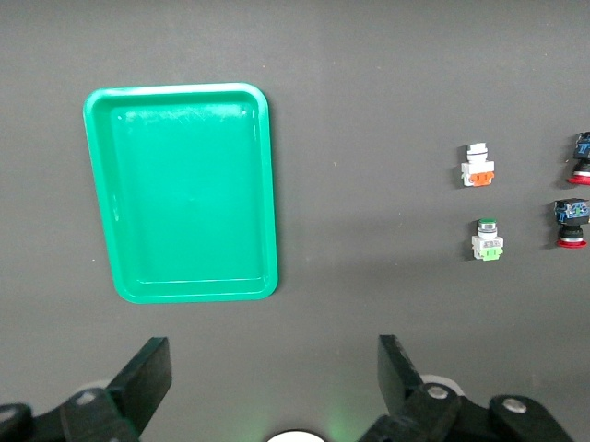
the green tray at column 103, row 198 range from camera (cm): 53.5
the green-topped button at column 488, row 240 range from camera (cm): 56.0
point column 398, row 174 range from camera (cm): 55.8
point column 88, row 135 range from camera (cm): 51.1
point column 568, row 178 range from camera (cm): 56.1
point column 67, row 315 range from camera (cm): 61.5
